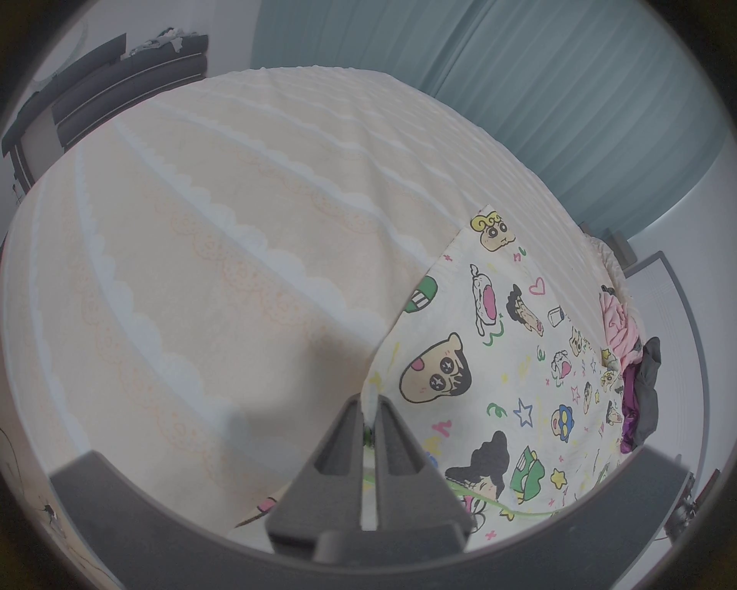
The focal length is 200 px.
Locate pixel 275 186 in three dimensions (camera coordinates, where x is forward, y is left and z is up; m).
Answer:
(0.129, 0.068, 0.081)

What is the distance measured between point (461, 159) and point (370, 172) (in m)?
0.25

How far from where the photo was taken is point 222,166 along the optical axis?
121mm

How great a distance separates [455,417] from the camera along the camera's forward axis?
0.311 feet

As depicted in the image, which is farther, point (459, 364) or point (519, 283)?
point (519, 283)

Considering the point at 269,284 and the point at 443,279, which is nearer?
the point at 269,284

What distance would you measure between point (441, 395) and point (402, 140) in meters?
0.31

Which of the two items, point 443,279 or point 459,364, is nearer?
point 459,364

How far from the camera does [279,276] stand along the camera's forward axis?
0.336ft

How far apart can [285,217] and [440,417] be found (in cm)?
15.1

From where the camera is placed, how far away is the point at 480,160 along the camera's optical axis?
1.150ft

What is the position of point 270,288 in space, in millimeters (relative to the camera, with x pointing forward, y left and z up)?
(98, 51, 4)

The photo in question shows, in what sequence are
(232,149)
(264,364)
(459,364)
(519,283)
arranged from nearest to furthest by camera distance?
1. (264,364)
2. (459,364)
3. (232,149)
4. (519,283)

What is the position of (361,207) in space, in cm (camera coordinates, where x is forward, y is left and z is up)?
(14.4, 0.5, 6.7)

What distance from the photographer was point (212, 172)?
0.380ft

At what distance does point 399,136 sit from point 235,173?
238mm

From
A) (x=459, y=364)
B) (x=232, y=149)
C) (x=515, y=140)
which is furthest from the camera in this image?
(x=515, y=140)

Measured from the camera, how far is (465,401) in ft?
0.33

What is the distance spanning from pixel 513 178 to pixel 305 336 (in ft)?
2.08

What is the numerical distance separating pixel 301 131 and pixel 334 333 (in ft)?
0.72

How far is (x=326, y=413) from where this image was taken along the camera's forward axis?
3.26 inches

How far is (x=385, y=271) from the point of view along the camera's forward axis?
126 mm

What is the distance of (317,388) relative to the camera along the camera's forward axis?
86 millimetres
